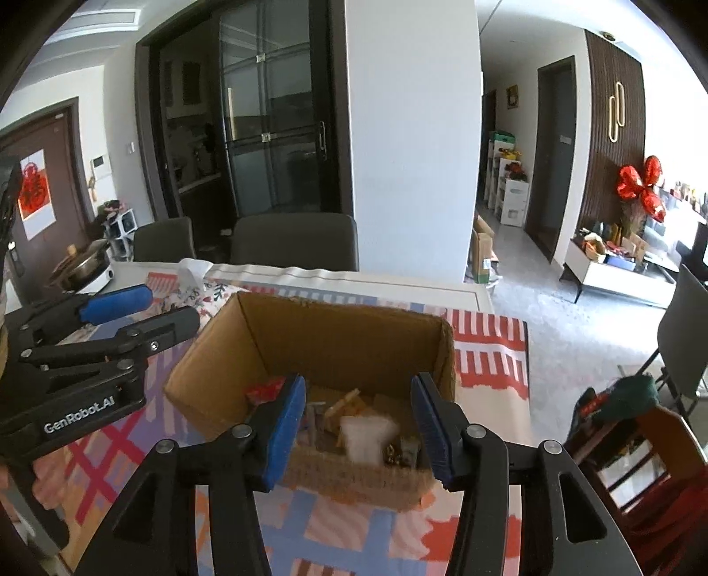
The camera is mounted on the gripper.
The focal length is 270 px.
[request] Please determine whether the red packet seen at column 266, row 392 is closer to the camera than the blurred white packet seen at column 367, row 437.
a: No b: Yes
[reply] a: No
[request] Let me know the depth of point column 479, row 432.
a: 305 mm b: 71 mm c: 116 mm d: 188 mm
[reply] b: 71 mm
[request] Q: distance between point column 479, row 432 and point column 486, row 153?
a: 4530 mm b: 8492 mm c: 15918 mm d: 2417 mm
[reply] a: 4530 mm
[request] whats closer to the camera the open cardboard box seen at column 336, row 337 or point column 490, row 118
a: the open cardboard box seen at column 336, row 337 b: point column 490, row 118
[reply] a: the open cardboard box seen at column 336, row 337
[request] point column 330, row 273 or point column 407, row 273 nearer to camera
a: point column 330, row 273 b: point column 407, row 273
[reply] a: point column 330, row 273
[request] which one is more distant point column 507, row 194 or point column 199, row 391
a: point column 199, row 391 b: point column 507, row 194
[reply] b: point column 507, row 194
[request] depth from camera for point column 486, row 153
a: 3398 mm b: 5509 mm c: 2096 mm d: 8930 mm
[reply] a: 3398 mm
